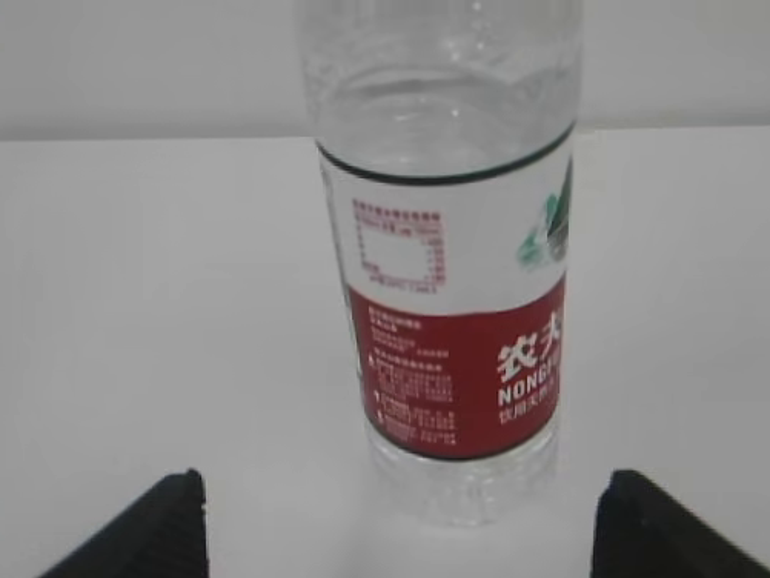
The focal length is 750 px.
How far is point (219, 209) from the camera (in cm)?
41.3
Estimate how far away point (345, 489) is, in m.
0.259
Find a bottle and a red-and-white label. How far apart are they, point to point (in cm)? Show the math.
Bottle: pixel (444, 100), depth ≈ 15.4 cm
Red-and-white label: pixel (451, 268), depth ≈ 17.4 cm
Difference in the image plane ≈ 3.2 cm
Depth difference = 17.4 - 15.4 = 2.0 cm
Total distance = √(difference in the image plane² + depth difference²) = √(3.2² + 2.0²) = 3.8 cm
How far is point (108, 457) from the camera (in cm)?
28.1
